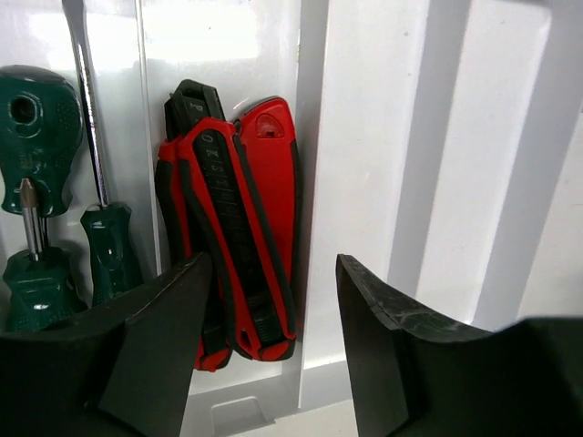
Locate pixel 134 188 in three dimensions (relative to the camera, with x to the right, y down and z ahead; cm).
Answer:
(-7.7, -1.7, 18.2)

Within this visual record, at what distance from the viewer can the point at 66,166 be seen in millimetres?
153

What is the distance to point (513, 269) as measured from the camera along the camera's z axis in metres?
0.279

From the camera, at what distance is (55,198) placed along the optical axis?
15.4 cm

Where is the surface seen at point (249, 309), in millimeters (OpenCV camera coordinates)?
(-19, 47, 190)

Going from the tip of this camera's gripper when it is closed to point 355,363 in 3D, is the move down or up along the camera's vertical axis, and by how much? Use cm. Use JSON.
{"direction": "down", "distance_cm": 2.8}

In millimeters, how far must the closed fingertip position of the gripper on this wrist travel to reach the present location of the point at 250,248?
33

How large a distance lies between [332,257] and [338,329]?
0.062 meters

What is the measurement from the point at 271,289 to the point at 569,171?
0.283m

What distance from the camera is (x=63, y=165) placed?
0.151 meters

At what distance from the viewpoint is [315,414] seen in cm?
29.4

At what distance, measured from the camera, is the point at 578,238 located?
13.14 inches

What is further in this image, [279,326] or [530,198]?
[530,198]

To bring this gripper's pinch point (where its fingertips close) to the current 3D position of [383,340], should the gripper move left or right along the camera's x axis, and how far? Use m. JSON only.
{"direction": "right", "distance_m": 0.027}

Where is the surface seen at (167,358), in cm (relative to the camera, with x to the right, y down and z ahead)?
(-3.3, 3.9, 10.1)

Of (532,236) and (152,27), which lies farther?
(532,236)

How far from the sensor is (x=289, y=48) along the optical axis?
0.611 feet

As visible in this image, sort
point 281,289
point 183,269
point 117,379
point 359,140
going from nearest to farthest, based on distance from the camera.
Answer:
point 117,379 < point 183,269 < point 281,289 < point 359,140

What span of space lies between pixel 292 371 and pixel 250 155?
0.155m

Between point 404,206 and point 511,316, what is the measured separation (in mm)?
137

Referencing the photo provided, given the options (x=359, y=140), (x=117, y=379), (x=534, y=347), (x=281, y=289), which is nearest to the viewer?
(x=534, y=347)

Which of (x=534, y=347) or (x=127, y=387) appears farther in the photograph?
(x=127, y=387)

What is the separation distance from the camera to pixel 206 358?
0.207 meters

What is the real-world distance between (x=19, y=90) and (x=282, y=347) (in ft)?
0.569

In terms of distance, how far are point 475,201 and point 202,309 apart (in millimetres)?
225

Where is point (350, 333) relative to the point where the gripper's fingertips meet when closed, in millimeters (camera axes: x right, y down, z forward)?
(28, 21, -29)

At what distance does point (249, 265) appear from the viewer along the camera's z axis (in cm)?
18.3
